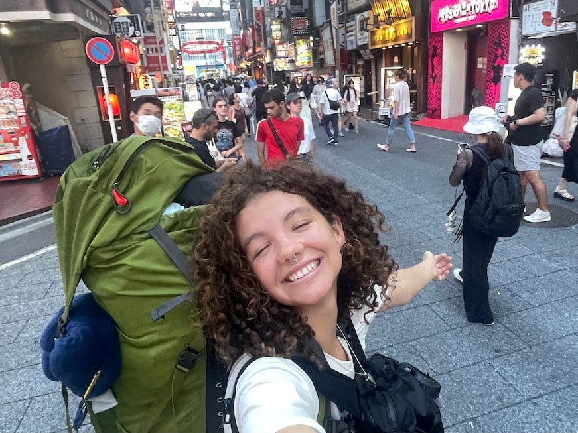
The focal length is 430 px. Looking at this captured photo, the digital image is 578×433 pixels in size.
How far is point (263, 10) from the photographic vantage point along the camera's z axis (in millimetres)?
52932

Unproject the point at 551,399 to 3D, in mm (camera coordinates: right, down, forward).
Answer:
(1487, 1036, 2359)

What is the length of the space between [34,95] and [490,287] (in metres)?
12.7

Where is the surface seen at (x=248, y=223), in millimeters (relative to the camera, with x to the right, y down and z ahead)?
(-116, 19, 1248)

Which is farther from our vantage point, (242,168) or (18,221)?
(18,221)

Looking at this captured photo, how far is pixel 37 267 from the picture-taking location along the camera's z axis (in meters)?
5.07

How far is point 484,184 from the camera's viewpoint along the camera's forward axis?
9.65 ft

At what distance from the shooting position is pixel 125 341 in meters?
1.21

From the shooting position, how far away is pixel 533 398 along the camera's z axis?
94.0 inches

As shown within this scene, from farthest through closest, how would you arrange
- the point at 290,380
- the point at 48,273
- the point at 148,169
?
the point at 48,273 > the point at 148,169 > the point at 290,380

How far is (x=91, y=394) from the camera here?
4.08 feet

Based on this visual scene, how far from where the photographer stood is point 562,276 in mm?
3657

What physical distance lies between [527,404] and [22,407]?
3027 millimetres

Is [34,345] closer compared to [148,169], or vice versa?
[148,169]

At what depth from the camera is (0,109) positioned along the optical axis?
893 centimetres

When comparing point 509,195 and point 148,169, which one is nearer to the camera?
point 148,169

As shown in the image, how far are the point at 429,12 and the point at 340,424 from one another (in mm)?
17364

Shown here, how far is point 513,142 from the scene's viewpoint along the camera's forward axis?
4.88 m

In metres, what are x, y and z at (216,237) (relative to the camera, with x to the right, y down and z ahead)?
(-0.20, 0.06, 1.23)

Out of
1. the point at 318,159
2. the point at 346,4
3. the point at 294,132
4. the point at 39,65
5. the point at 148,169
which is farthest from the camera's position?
the point at 346,4

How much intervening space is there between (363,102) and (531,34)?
1214cm

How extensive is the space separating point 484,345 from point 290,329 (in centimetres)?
226

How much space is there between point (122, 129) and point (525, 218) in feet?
36.9
